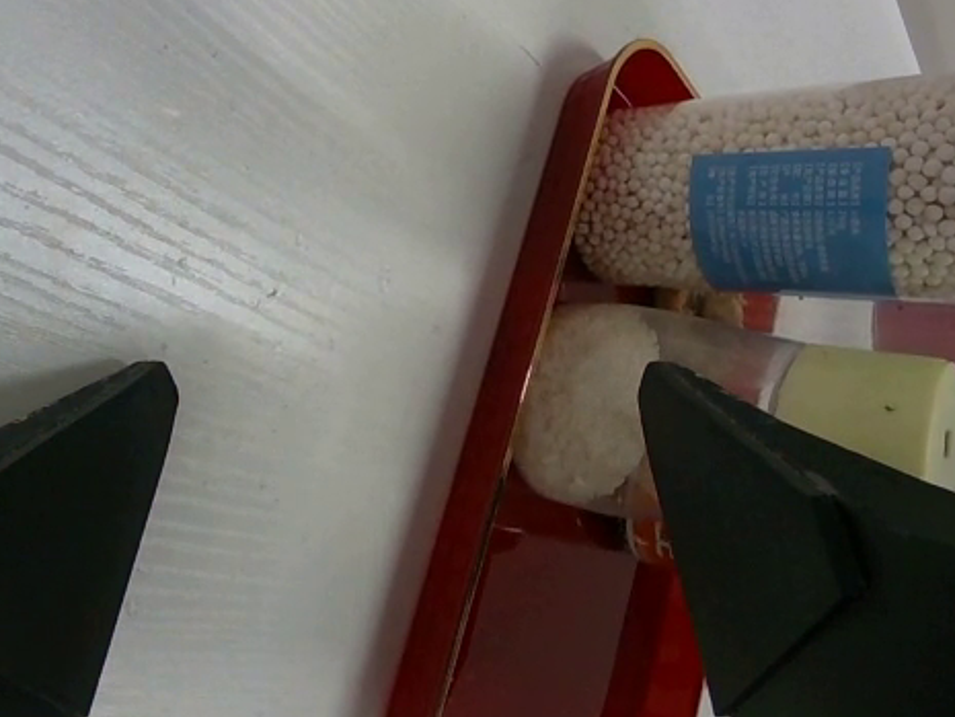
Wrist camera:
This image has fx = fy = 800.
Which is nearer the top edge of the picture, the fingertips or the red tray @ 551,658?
The fingertips.
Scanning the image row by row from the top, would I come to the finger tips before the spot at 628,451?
Yes.
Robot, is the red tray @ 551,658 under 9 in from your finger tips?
Yes.
